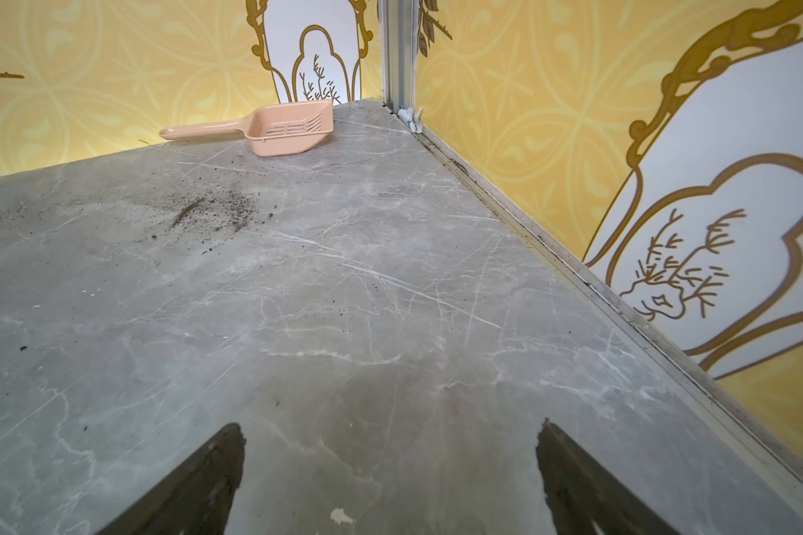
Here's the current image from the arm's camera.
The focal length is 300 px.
Is the peach scoop @ (271, 128) positioned to the left or right of the gripper in this frame?
left
Looking down the gripper's axis, how far ahead of the tips is the peach scoop @ (271, 128)? A rough figure will do.
334 mm
